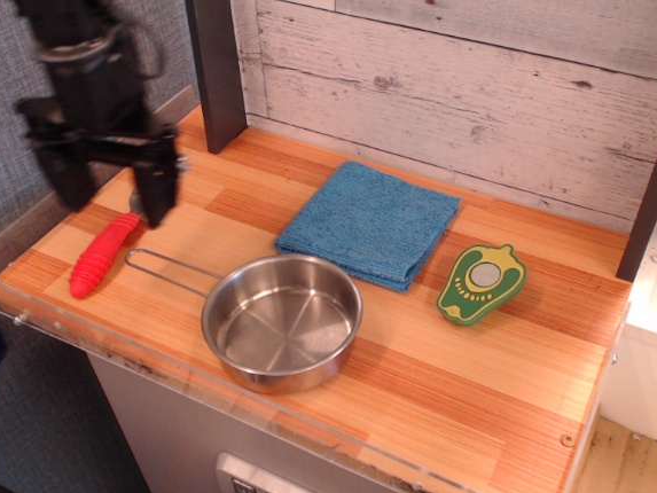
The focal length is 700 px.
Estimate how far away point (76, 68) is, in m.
0.353
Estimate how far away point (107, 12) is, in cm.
34.7
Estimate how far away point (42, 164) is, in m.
0.406
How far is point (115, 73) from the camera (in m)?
0.374
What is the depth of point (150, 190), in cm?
39.2
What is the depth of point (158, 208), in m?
0.403
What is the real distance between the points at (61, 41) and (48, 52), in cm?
0.8
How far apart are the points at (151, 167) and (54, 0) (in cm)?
9.3
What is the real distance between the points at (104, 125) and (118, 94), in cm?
2.0
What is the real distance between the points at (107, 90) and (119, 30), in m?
0.032
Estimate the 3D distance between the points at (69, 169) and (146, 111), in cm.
6.7
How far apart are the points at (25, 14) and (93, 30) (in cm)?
3.4
